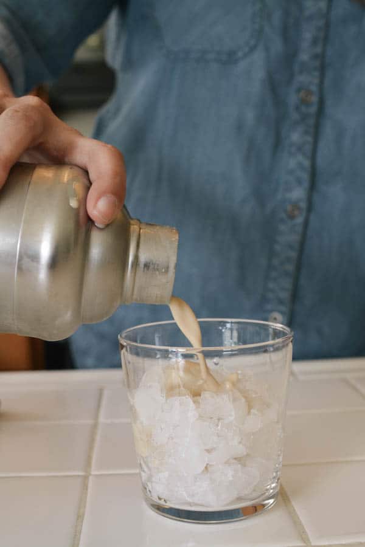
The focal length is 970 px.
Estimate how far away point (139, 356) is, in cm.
47.9
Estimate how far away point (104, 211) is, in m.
0.47
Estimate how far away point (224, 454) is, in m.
0.46
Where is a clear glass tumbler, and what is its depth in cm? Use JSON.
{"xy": [208, 416], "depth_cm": 46.0}
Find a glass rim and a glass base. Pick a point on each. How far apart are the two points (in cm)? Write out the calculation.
Glass rim: at (209, 347), depth ≈ 45.6 cm
Glass base: at (213, 513), depth ≈ 46.5 cm
Gap in the image plane ≈ 8.0 cm
Depth gap = 46.5 - 45.6 = 0.9 cm
Straight-line distance = √(gap in the image plane² + depth gap²) = √(8.0² + 0.9²) = 8.1 cm
